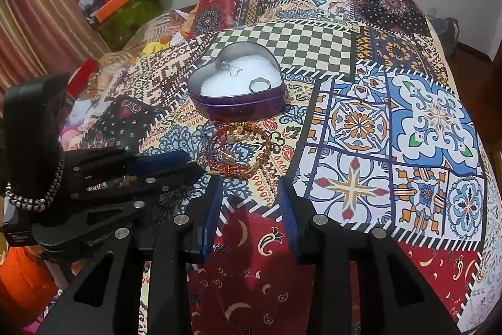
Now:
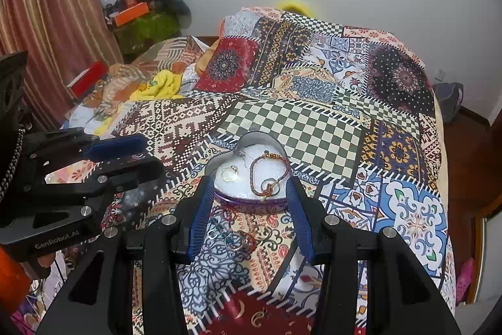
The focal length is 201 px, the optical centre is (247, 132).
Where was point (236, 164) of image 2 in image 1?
[221, 76]
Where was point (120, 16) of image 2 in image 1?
[100, 12]
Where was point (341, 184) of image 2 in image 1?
[341, 79]
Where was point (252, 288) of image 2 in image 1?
[255, 203]
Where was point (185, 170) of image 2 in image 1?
[173, 102]
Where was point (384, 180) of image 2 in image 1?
[388, 74]
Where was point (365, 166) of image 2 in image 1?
[363, 63]
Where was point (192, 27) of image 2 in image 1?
[174, 6]
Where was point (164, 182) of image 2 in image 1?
[152, 116]
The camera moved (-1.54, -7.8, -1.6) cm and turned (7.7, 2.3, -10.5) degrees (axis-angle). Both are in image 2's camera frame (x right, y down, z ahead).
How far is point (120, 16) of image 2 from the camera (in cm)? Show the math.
Same point in image 1: (100, 12)
Lens distortion: too large to triangulate
Depth by eye ≈ 108.3 cm
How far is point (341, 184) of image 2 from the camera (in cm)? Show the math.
Same point in image 1: (341, 79)
Lens distortion: too large to triangulate
Depth by eye ≈ 22.8 cm
